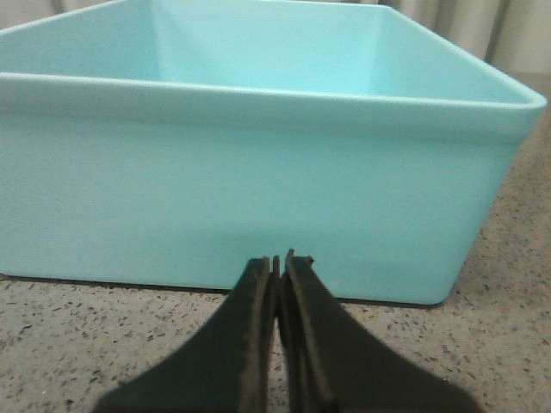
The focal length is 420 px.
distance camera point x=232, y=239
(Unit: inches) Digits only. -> 7.1
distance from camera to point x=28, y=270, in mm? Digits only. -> 197
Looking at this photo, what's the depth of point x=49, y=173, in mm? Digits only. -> 166
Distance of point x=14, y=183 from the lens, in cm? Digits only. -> 17.0
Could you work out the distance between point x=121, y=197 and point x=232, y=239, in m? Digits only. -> 0.048
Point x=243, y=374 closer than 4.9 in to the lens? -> yep
